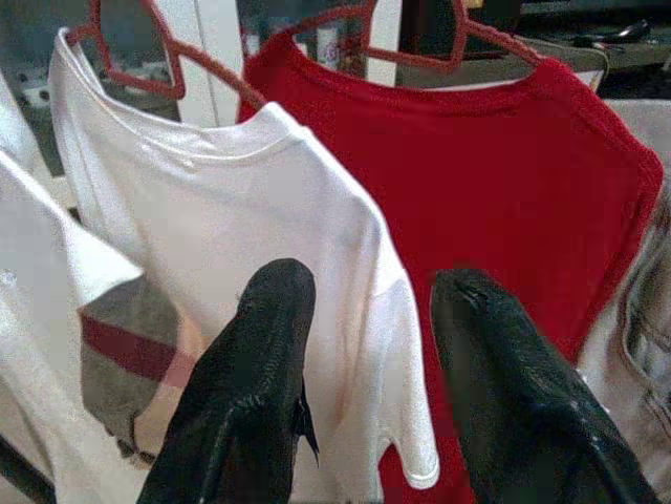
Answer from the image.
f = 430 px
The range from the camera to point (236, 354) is 0.066 metres.
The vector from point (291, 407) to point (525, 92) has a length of 0.293 metres.
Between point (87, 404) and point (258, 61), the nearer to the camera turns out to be point (87, 404).
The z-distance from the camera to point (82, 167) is 0.343 metres.
